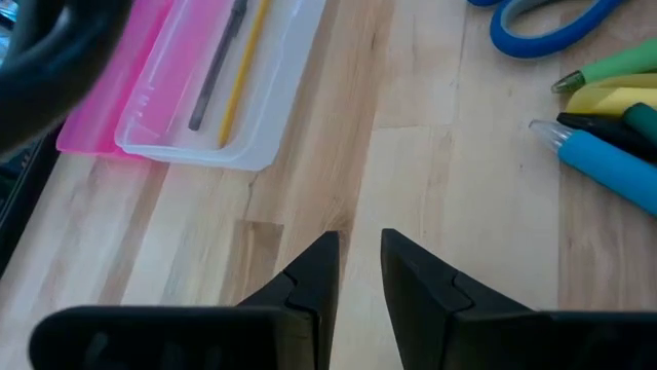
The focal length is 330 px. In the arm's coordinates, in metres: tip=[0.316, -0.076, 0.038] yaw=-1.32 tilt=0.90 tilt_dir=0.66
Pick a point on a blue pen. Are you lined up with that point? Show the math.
Blue pen: pixel (626, 174)
Where the gripper would land if lowered vertically: (402, 274)
Error right in the picture ≈ 0.086 m
Error up in the picture ≈ 0.024 m
Picture right, in the arm's axes = (cos(yaw), sin(yaw)) = (cos(-1.32), sin(-1.32)) = (0.248, -0.969)
Picture up, in the arm's axes = (-sin(yaw), cos(yaw)) = (0.969, 0.248)
Move = error right × picture right + error up × picture up = 0.086 × (0.248, -0.969) + 0.024 × (0.969, 0.248) = (0.045, -0.077) m
New position = tip + move = (0.316, -0.076) + (0.045, -0.077) = (0.361, -0.153) m
Length of the move = √(0.045² + (-0.077)²) = 0.089 m
Lined up (within 0.02 m)? 0.089 ≥ 0.02, so no
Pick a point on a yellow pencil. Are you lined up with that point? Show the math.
Yellow pencil: pixel (259, 24)
Where the gripper would land if lowered vertically: (402, 274)
Error right in the picture ≈ -0.094 m
Error up in the picture ≈ 0.205 m
Picture right, in the arm's axes = (cos(yaw), sin(yaw)) = (cos(-1.32), sin(-1.32)) = (0.248, -0.969)
Picture up, in the arm's axes = (-sin(yaw), cos(yaw)) = (0.969, 0.248)
Move = error right × picture right + error up × picture up = -0.094 × (0.248, -0.969) + 0.205 × (0.969, 0.248) = (0.175, 0.142) m
New position = tip + move = (0.316, -0.076) + (0.175, 0.142) = (0.491, 0.066) m
Length of the move = √(0.175² + 0.142²) = 0.225 m
Lined up (within 0.02 m)? 0.225 ≥ 0.02, so no
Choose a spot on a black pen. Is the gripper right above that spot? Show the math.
Black pen: pixel (227, 40)
Where the gripper would land if lowered vertically: (402, 274)
Error right in the picture ≈ -0.128 m
Error up in the picture ≈ 0.203 m
Picture right, in the arm's axes = (cos(yaw), sin(yaw)) = (cos(-1.32), sin(-1.32)) = (0.248, -0.969)
Picture up, in the arm's axes = (-sin(yaw), cos(yaw)) = (0.969, 0.248)
Move = error right × picture right + error up × picture up = -0.128 × (0.248, -0.969) + 0.203 × (0.969, 0.248) = (0.165, 0.174) m
New position = tip + move = (0.316, -0.076) + (0.165, 0.174) = (0.481, 0.098) m
Length of the move = √(0.165² + 0.174²) = 0.240 m
Lined up (within 0.02 m)? 0.240 ≥ 0.02, so no
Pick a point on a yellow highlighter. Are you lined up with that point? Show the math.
Yellow highlighter: pixel (606, 98)
Where the gripper would land if lowered vertically: (402, 274)
Error right in the picture ≈ 0.089 m
Error up in the picture ≈ 0.056 m
Picture right, in the arm's axes = (cos(yaw), sin(yaw)) = (cos(-1.32), sin(-1.32)) = (0.248, -0.969)
Picture up, in the arm's axes = (-sin(yaw), cos(yaw)) = (0.969, 0.248)
Move = error right × picture right + error up × picture up = 0.089 × (0.248, -0.969) + 0.056 × (0.969, 0.248) = (0.076, -0.072) m
New position = tip + move = (0.316, -0.076) + (0.076, -0.072) = (0.392, -0.148) m
Length of the move = √(0.076² + (-0.072)²) = 0.105 m
Lined up (within 0.02 m)? 0.105 ≥ 0.02, so no
